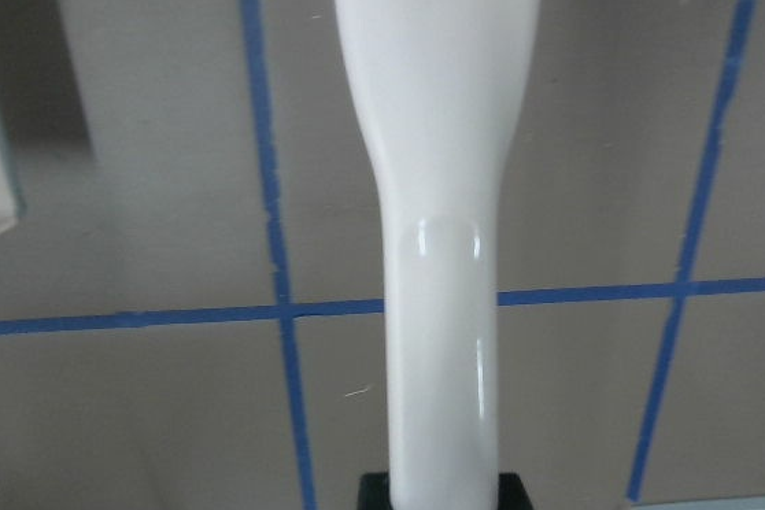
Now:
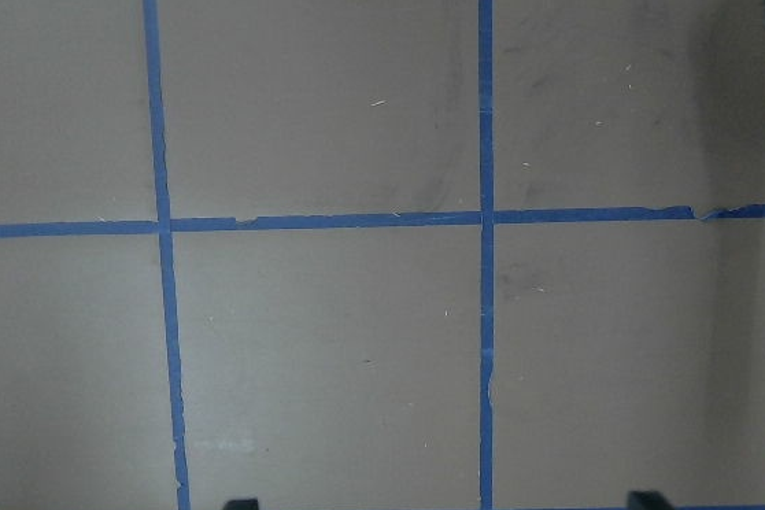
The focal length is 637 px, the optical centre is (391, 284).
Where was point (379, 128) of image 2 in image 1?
out of view
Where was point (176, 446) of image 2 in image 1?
[269, 216]
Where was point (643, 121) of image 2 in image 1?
out of view
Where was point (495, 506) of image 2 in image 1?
[691, 277]
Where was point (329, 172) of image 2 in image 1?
out of view
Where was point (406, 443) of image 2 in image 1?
[587, 201]
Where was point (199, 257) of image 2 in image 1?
out of view
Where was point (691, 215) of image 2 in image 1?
out of view
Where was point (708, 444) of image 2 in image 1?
out of view
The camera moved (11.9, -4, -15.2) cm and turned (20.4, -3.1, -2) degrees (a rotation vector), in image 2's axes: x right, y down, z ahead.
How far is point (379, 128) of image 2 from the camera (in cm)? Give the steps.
Same point in image 1: out of view, so can't triangulate
Depth ≈ 46.5 cm
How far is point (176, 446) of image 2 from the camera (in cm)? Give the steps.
Same point in image 1: (269, 216)
Lens distortion: small
Without the rotation = (269, 216) rotated by (-20.4, 3.1, 2) degrees = (301, 442)
Shift in x = 301 - 176 = 125 px
Pixels from centre = 301 - 391 = -90 px
Depth = (focal length * move right - pixels from centre * move ahead) / shift = (637 * 11.9 - (-90) * (-15.2)) / 125 = (7580.3 - 1368) / 125 = 6212.3 / 125 = 49.7 cm
